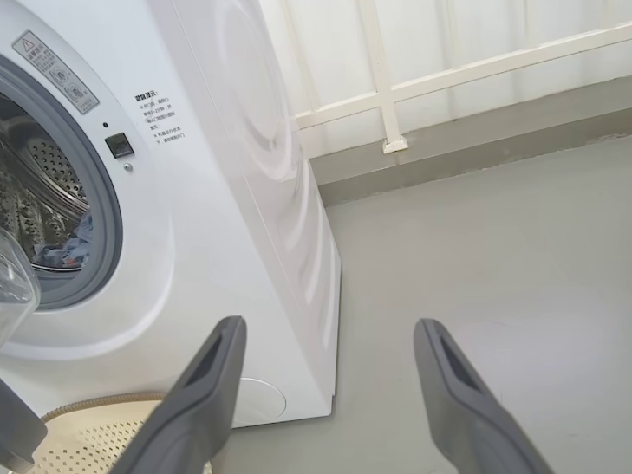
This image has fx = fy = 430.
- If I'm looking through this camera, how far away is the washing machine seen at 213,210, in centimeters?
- From the lens, the washing machine seen at 213,210 is about 39.5 centimeters away.
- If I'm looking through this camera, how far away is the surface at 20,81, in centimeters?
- From the lens, the surface at 20,81 is about 36.1 centimeters away.
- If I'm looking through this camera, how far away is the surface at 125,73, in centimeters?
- From the lens, the surface at 125,73 is about 34.0 centimeters away.
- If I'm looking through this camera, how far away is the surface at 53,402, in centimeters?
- From the lens, the surface at 53,402 is about 57.5 centimeters away.
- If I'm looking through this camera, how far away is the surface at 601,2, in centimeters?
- From the lens, the surface at 601,2 is about 96.9 centimeters away.
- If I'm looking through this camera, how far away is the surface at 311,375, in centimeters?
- From the lens, the surface at 311,375 is about 50.4 centimeters away.
